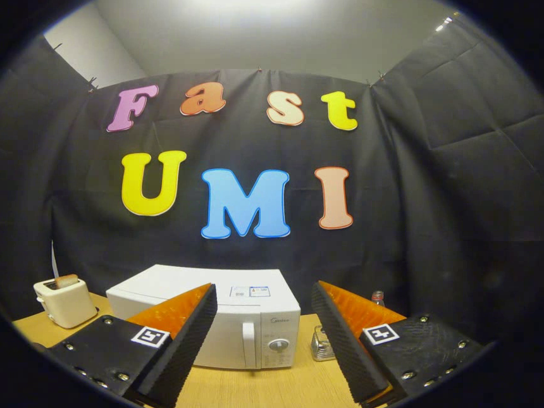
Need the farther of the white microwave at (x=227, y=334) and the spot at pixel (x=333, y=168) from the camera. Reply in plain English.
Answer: It would be the spot at pixel (x=333, y=168).
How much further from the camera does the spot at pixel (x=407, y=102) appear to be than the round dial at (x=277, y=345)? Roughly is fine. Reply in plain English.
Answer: Close to 0.38 m.
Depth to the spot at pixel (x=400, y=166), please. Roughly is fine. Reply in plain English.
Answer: Estimated at 0.77 m.
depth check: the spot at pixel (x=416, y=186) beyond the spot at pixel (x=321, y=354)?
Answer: yes
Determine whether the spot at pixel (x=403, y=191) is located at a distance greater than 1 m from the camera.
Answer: no
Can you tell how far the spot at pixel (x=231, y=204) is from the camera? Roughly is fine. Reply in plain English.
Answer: Depth: 0.78 m.
